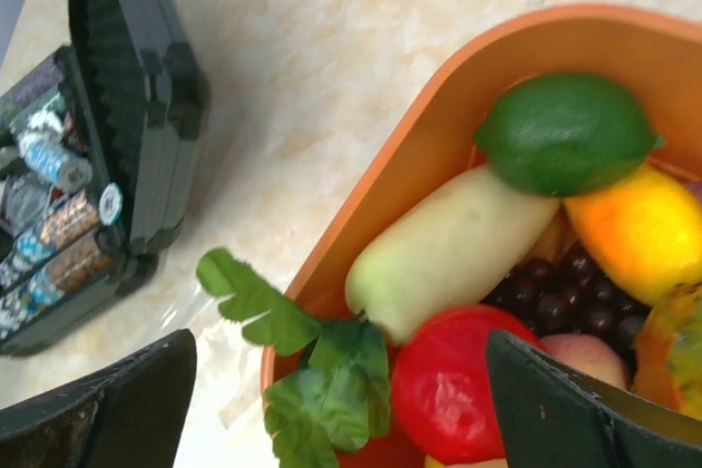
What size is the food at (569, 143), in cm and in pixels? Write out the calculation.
True size ≈ 6.8 cm
Edge pixels: (530, 79), (597, 188)
Apparent size = √((597 - 530)² + (188 - 79)²) = 128 px
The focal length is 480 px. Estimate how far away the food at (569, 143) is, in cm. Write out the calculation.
Distance = focal length · true size / apparent size = 480 · 6.8 / 128 = 25.5 cm
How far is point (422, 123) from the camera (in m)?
0.254
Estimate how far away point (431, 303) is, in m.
0.243
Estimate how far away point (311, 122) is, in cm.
48.7
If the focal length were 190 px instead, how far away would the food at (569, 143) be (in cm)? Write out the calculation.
Distance = focal length · true size / apparent size = 190 · 6.8 / 128 = 10.1 cm
